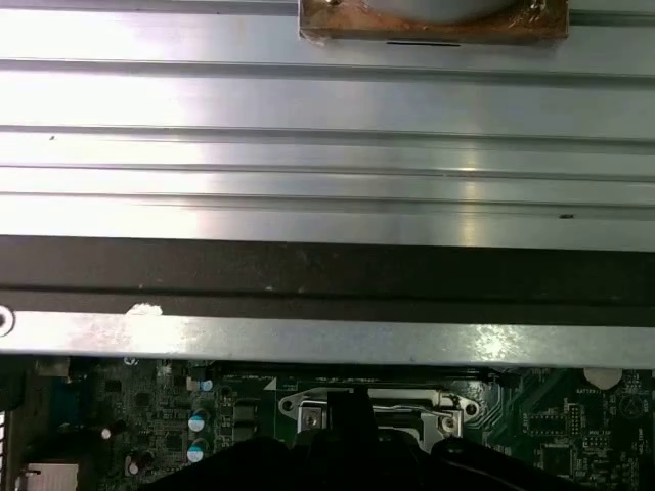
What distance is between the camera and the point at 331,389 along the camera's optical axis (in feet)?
0.674

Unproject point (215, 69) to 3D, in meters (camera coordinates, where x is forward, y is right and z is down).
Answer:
(0.240, -0.065, -0.107)

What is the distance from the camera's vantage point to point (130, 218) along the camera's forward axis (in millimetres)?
244

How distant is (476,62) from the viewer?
24.1cm

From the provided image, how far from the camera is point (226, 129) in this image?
24.0 centimetres

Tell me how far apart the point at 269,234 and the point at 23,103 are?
16.7 cm

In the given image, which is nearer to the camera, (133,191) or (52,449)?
(52,449)

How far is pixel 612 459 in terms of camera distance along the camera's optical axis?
207 mm

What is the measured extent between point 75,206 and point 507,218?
10.29 inches

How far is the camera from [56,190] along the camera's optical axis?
0.243 metres

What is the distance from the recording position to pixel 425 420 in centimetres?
20.1

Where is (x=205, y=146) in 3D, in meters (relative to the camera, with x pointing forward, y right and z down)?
(0.242, -0.072, -0.061)

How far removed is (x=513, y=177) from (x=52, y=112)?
0.916 ft

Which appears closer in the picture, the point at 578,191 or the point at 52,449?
the point at 52,449

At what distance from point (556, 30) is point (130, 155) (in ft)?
0.859

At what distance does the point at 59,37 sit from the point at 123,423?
226mm

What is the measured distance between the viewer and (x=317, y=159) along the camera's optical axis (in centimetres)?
24.3

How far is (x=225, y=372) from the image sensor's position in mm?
206

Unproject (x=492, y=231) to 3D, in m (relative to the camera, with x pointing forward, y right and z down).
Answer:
(0.245, 0.101, -0.011)

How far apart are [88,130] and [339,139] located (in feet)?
0.493

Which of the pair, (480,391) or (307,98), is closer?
(480,391)
